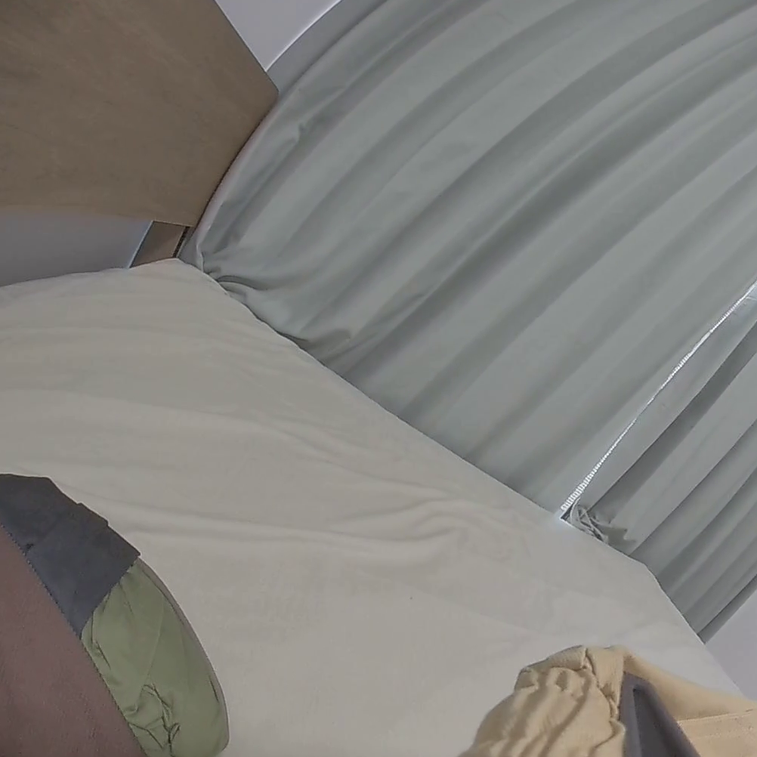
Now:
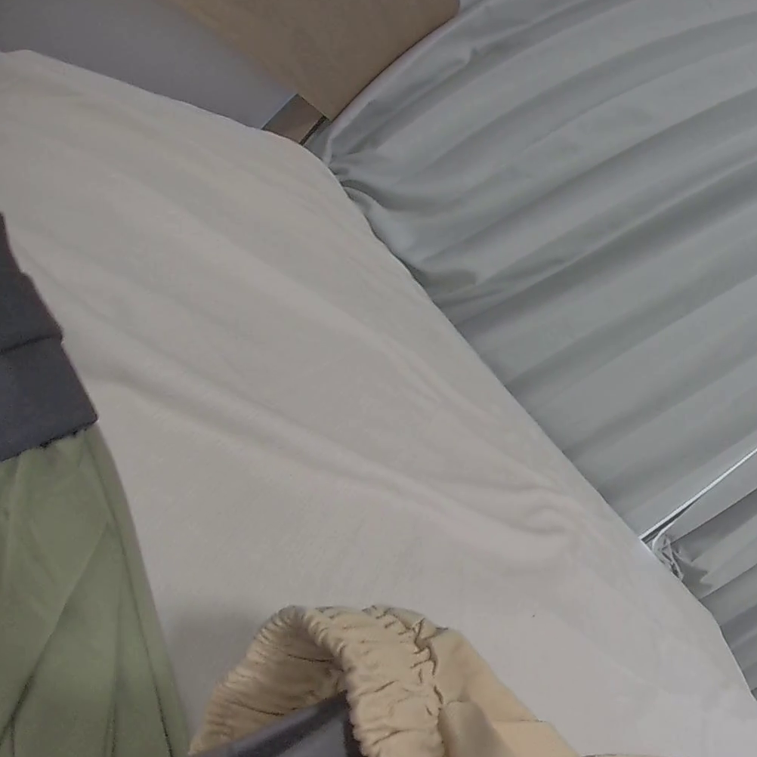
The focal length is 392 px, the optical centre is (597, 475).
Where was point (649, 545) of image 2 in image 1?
[566, 518]
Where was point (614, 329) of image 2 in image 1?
[480, 343]
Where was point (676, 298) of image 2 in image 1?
[528, 303]
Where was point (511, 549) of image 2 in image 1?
[394, 556]
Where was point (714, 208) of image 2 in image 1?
[544, 214]
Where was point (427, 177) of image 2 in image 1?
[288, 256]
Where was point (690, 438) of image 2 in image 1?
[575, 418]
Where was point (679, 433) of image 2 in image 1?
[563, 416]
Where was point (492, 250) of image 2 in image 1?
[357, 305]
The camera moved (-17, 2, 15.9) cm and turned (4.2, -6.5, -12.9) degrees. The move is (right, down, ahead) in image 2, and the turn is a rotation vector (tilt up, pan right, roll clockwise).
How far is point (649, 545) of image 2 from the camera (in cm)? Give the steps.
Match in image 1: (566, 518)
Lens distortion: small
Without the rotation = (566, 518) rotated by (-4.2, 6.5, 12.9) degrees = (598, 544)
Disparity in x = 598 - 649 = -51 px
Pixels from centre = 598 - 597 = 1 px
Depth = (focal length · move right - pixels from centre · move ahead) / disparity = (392 · (-17) - 1 · 15.9) / (-51) = (-6664 - 15.9) / (-51) = -6679.9 / (-51) = 131.0 cm
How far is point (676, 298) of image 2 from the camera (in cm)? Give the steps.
Match in image 1: (528, 303)
Lens distortion: too large to triangulate
Depth ≈ 93.3 cm
